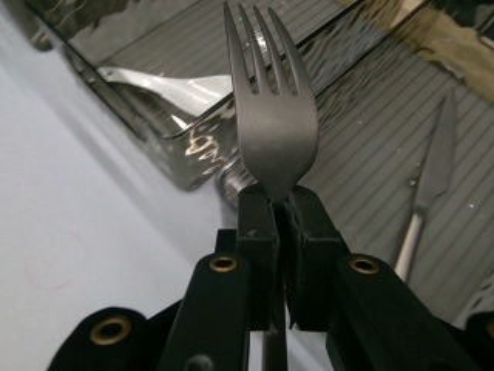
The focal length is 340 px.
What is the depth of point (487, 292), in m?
0.210
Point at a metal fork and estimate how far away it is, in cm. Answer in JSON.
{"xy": [275, 112], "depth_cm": 10.8}
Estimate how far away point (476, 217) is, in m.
0.240
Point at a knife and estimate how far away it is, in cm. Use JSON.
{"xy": [439, 159], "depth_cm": 25.7}
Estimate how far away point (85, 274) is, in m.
0.220
